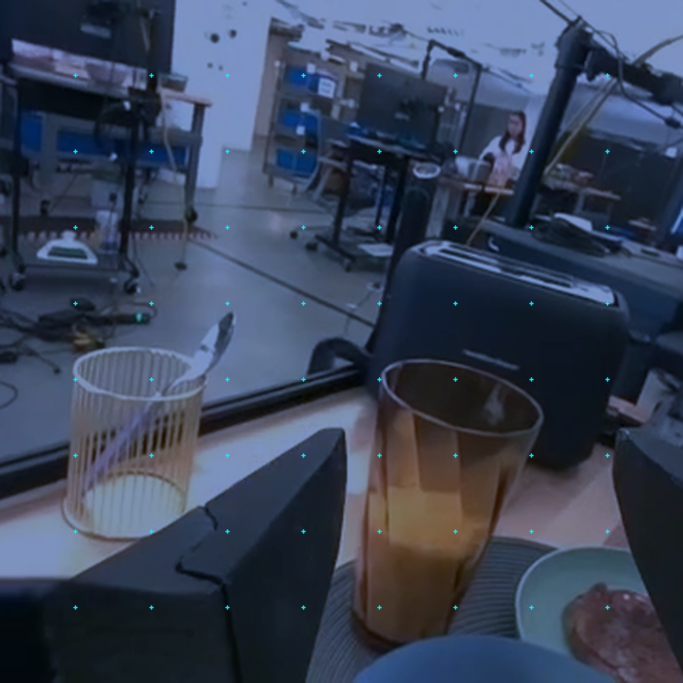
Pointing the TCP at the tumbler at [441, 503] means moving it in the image down.
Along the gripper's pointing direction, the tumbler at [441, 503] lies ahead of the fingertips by 170 mm.
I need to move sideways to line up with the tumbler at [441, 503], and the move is 3 mm to the left.
